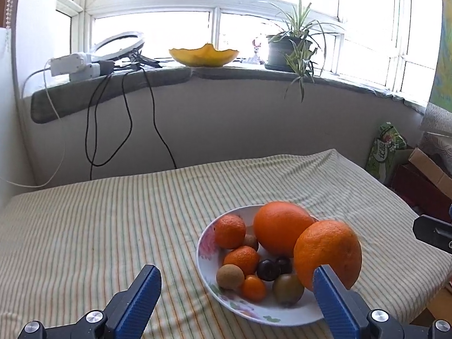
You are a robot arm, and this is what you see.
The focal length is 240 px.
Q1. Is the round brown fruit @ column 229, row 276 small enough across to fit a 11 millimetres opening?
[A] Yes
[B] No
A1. [B] No

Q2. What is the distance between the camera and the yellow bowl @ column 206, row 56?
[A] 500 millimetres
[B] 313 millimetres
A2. [A] 500 millimetres

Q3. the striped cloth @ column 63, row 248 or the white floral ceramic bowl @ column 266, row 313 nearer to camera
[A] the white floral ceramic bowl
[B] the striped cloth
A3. [A] the white floral ceramic bowl

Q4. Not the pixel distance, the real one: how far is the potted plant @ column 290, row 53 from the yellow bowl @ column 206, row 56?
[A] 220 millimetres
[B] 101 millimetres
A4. [A] 220 millimetres

